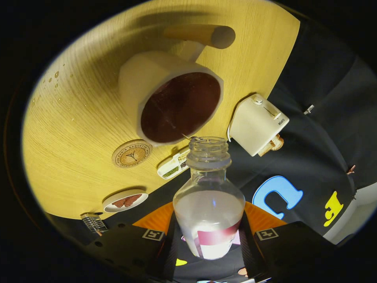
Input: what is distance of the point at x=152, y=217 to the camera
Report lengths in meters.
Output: 0.090
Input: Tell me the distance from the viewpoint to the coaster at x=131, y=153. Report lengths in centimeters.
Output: 25.2
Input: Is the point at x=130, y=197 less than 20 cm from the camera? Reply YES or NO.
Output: NO
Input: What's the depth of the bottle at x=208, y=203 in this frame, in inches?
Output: 3.1
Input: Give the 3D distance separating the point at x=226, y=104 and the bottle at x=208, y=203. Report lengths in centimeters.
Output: 33.1
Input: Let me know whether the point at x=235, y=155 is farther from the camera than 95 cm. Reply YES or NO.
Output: NO
